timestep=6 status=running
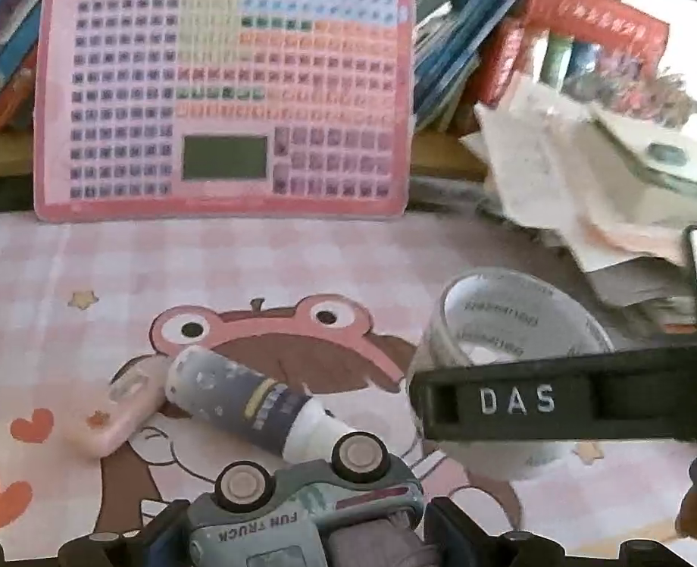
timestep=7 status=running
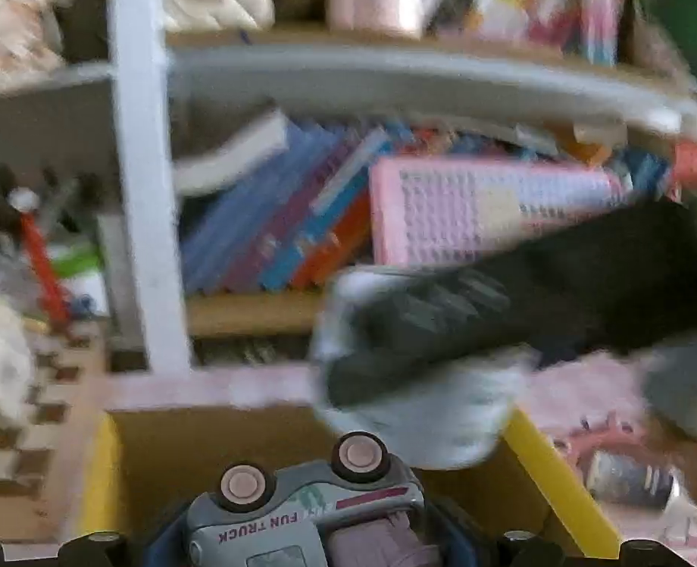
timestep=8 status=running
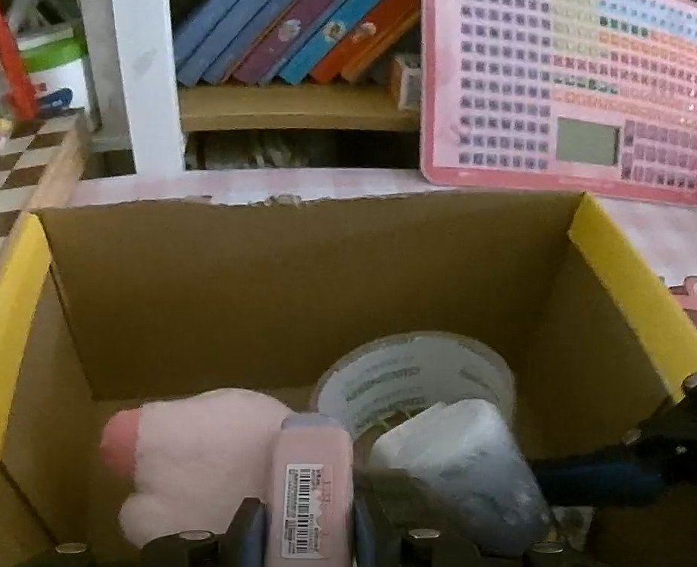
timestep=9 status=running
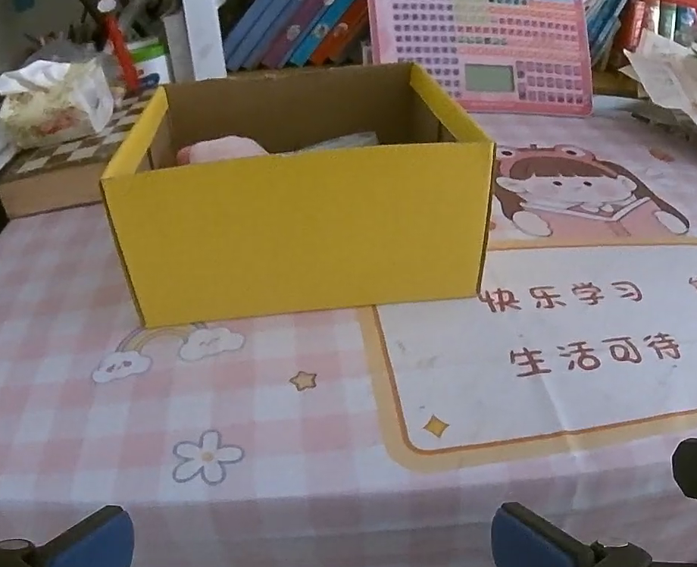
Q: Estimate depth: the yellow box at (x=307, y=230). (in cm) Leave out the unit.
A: 35.1
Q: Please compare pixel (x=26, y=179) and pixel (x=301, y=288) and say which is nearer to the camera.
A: pixel (x=301, y=288)
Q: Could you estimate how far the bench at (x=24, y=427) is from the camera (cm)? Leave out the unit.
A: 30.7
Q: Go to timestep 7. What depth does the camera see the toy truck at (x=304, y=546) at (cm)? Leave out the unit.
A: 10.8
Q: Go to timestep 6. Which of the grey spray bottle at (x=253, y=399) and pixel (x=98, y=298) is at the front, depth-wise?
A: grey spray bottle at (x=253, y=399)
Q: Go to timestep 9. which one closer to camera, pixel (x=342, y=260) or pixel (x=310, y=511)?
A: pixel (x=310, y=511)
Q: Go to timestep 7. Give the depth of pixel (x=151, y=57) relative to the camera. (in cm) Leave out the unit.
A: 44.2
